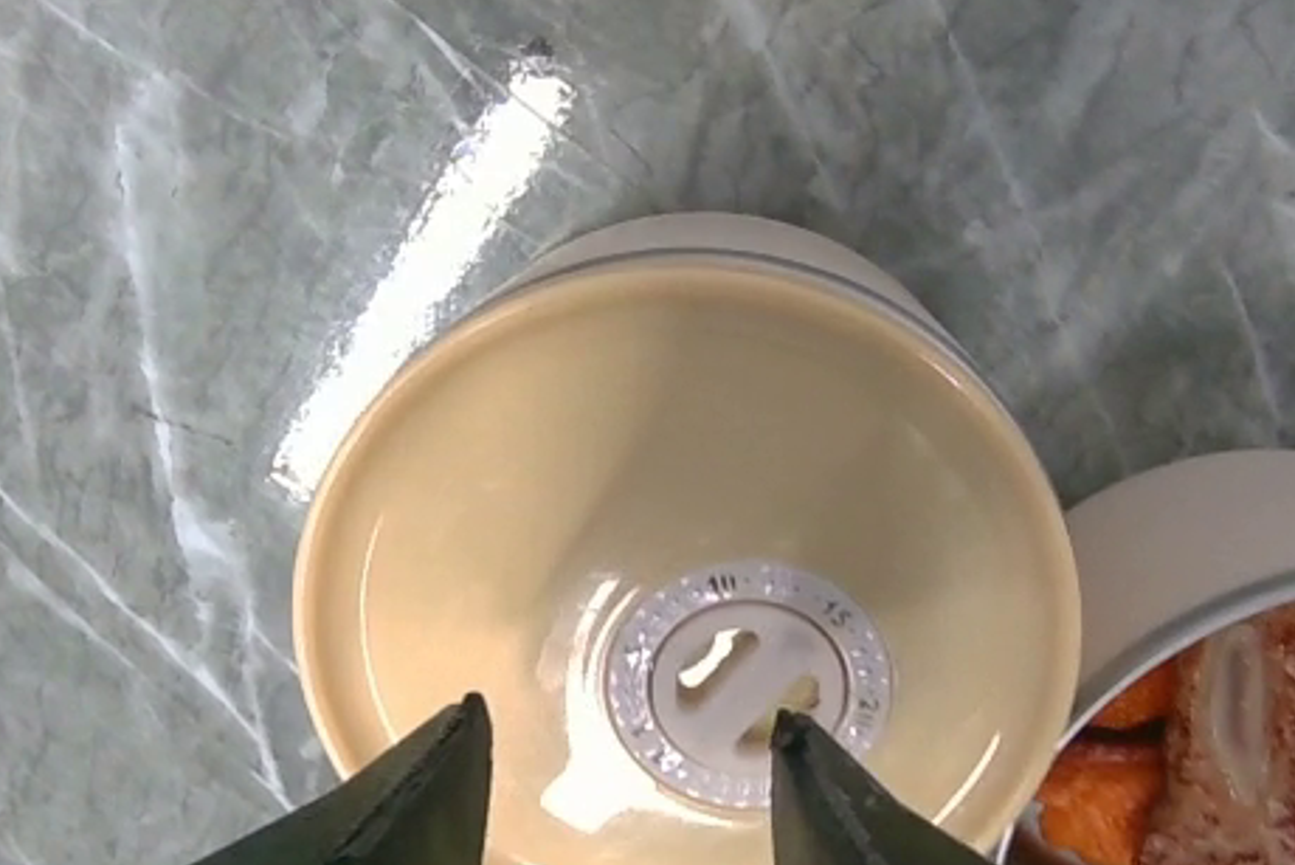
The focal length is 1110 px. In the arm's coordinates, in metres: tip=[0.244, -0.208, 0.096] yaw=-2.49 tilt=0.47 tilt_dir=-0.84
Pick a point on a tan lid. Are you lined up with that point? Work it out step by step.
Tan lid: pixel (671, 500)
Where the gripper would land: (639, 665)
Error right in the image ~ 0.004 m
Error up in the image ~ 0.027 m
Image right, in the arm's axes = (cos(yaw), sin(yaw)) = (cos(-2.49), sin(-2.49)) = (-0.795, -0.606)
Image up, in the arm's axes = (-sin(yaw), cos(yaw)) = (0.606, -0.795)
Move = error right * image right + error up * image up = 0.004 * (-0.795, -0.606) + 0.027 * (0.606, -0.795) = (0.013, -0.024) m
New position = tip + move = (0.244, -0.208) + (0.013, -0.024) = (0.257, -0.232) m
Distance to move = sqrt(0.013**2 + (-0.024)**2) = 0.027 m
Lined up (within 0.02 m)? 0.027 >= 0.02, so no
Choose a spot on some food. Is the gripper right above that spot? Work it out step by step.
Food: pixel (1223, 815)
Where the gripper would land: (639, 665)
Error right in the image ~ 0.111 m
Error up in the image ~ -0.048 m
Image right, in the arm's axes = (cos(yaw), sin(yaw)) = (cos(-2.49), sin(-2.49)) = (-0.795, -0.606)
Image up, in the arm's axes = (-sin(yaw), cos(yaw)) = (0.606, -0.795)
Move = error right * image right + error up * image up = 0.111 * (-0.795, -0.606) + (-0.048) * (0.606, -0.795) = (-0.117, -0.029) m
New position = tip + move = (0.244, -0.208) + (-0.117, -0.029) = (0.127, -0.237) m
Distance to move = sqrt((-0.117)**2 + (-0.029)**2) = 0.121 m
Lined up (within 0.02 m)? 0.121 >= 0.02, so no
